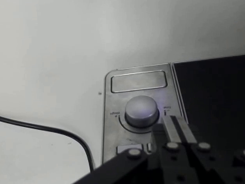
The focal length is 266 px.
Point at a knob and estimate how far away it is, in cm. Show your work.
Location: (142, 110)
Opposite edges: (124, 111), (159, 111)
Apparent size = 159 - 124 = 35 px
Real size ≈ 3.2 cm
Depth = focal length · real size / apparent size = 266 · 3.2 / 35 = 24.3 cm
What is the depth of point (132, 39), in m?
0.297
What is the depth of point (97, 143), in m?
0.437
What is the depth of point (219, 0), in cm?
26.7
